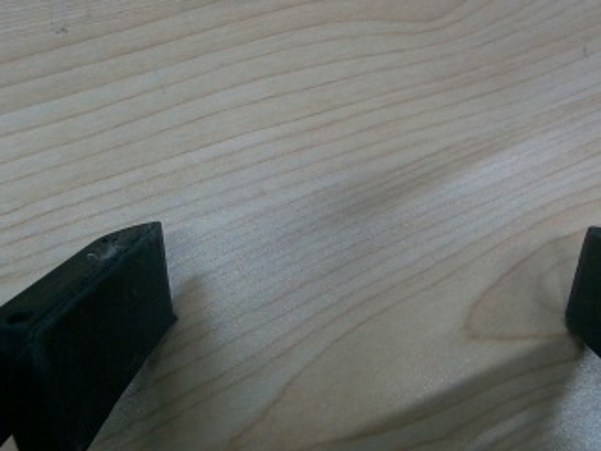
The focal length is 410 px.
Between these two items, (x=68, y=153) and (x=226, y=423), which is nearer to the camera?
(x=226, y=423)

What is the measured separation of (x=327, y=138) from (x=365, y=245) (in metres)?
0.034

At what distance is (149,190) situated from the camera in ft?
0.365

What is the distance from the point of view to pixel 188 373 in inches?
3.60

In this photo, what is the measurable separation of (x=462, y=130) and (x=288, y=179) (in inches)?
2.07

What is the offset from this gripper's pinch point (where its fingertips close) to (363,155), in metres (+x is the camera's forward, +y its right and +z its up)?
(0.001, -0.001, 0.026)

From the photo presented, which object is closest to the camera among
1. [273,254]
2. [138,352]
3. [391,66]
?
[138,352]

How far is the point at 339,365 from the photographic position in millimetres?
90

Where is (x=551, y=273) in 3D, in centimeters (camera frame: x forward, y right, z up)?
(9.6, 6.2, -1.2)

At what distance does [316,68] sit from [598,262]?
93 mm

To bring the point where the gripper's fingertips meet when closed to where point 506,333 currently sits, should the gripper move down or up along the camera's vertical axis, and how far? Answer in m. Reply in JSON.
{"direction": "down", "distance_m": 0.019}

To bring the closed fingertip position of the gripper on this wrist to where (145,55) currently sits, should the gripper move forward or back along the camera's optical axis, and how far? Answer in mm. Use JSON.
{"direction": "forward", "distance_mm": 21}

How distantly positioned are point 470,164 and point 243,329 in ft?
0.245

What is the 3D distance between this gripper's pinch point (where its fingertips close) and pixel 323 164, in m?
0.026

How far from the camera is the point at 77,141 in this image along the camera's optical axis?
11.9 cm

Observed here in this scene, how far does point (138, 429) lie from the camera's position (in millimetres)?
87

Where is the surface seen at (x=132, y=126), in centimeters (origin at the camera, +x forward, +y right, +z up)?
(12.1, -4.8, 2.9)

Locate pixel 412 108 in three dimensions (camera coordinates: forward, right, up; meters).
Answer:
(0.119, 0.033, 0.035)

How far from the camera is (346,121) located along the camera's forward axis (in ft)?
0.387

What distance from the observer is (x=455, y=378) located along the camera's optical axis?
87 mm

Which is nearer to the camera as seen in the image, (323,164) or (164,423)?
(164,423)

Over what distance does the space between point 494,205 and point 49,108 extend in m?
0.131

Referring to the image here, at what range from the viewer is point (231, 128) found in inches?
4.67

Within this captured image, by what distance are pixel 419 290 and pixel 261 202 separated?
4.6 cm

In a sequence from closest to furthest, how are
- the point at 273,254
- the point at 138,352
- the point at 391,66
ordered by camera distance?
the point at 138,352, the point at 273,254, the point at 391,66

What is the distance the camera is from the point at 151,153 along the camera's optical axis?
0.382 feet

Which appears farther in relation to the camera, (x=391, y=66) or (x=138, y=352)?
(x=391, y=66)
